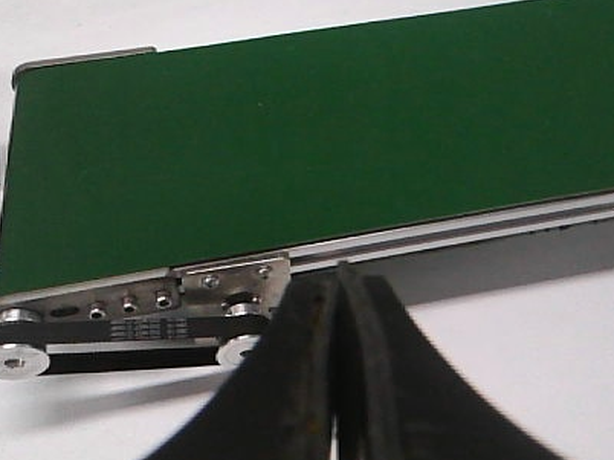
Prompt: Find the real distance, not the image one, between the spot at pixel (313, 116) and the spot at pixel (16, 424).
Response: 207 millimetres.

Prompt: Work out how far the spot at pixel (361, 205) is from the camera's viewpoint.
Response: 356 millimetres.

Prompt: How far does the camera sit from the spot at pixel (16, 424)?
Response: 373 millimetres.

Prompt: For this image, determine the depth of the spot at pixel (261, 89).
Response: 406 millimetres.

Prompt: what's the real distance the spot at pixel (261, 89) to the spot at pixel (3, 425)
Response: 208 millimetres.

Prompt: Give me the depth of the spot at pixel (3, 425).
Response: 373 millimetres.

